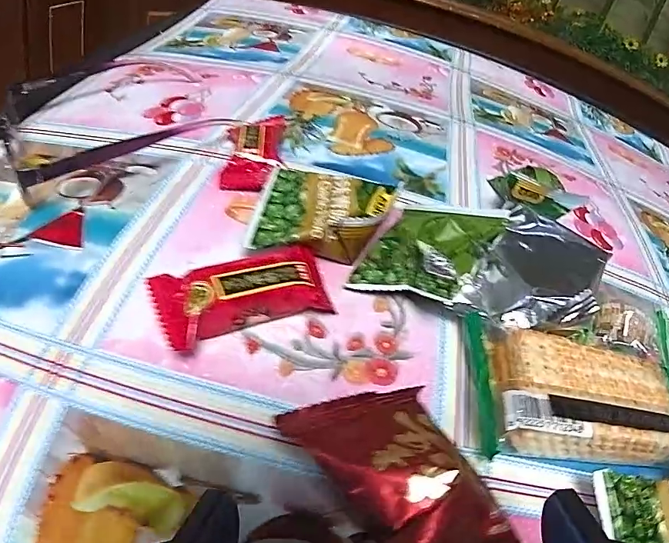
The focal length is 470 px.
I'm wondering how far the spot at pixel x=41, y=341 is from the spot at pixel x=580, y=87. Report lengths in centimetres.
around 138.0 cm
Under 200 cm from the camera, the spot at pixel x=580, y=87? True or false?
true
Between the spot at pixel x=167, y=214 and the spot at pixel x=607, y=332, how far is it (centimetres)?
around 20.9 cm
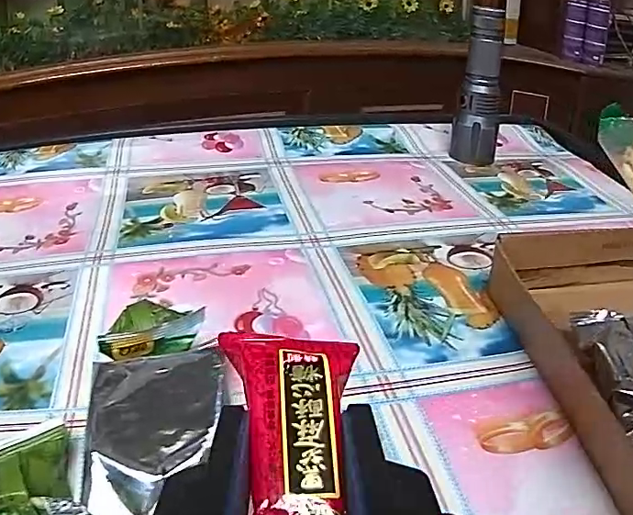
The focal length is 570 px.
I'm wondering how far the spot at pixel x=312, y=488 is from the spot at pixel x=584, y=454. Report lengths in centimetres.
around 17.1 cm
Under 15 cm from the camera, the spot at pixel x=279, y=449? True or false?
true
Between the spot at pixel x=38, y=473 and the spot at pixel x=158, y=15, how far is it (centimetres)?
around 120.7 cm
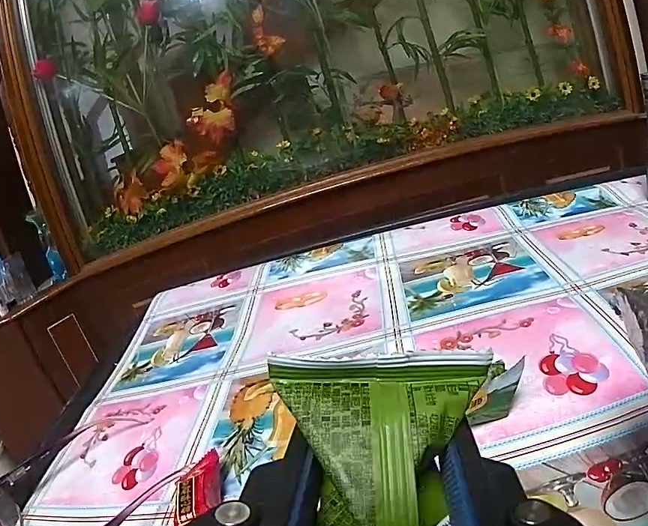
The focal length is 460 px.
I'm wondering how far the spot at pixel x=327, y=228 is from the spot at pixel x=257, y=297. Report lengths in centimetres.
around 78.1 cm
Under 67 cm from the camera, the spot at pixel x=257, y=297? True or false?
true
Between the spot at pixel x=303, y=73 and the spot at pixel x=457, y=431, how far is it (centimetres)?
around 124.9 cm
